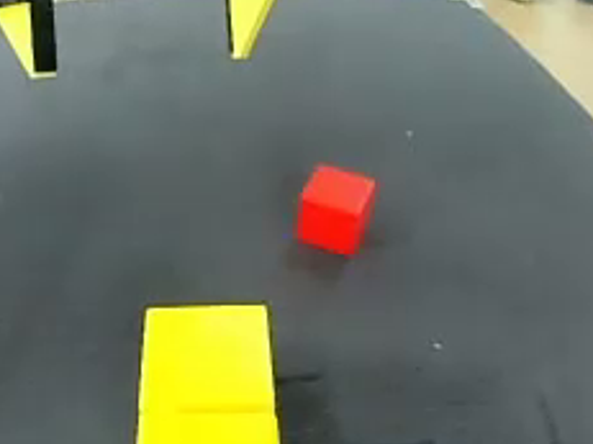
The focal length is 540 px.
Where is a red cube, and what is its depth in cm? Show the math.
Pixel: (340, 198)
Edge pixels: (321, 248), (346, 172)
Span in the image = sqrt((346 - 321)^2 + (248 - 172)^2) = 80 px
Real span: about 4.0 cm
Distance from the camera = focal length * real span / span in the image = 540 * 4.0 / 80 = 27.0 cm
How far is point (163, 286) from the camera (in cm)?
25.8
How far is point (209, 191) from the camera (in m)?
0.30
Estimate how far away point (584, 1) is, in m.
3.17
